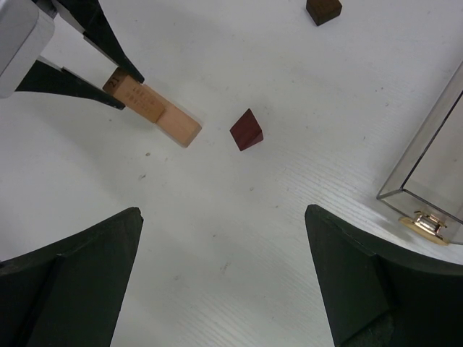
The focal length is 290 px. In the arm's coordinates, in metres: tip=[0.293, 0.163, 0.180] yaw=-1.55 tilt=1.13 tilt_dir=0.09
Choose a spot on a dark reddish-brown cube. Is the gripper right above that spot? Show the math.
Dark reddish-brown cube: pixel (247, 131)
Spot straight below the gripper: (252, 230)
Gap right in the picture ≈ -0.001 m
Gap up in the picture ≈ 0.101 m
Picture right, in the arm's axes = (cos(yaw), sin(yaw)) = (cos(-1.55), sin(-1.55)) = (0.021, -1.000)
Picture up, in the arm's axes = (-sin(yaw), cos(yaw)) = (1.000, 0.021)
Move = gap right × picture right + gap up × picture up = -0.001 × (0.021, -1.000) + 0.101 × (1.000, 0.021) = (0.101, 0.003) m
Goal = tip + move = (0.293, 0.163) + (0.101, 0.003) = (0.394, 0.166) m
Distance to move = √(0.101² + 0.003²) = 0.101 m
Lined up (within 0.02 m)? 0.101 ≥ 0.02, so no
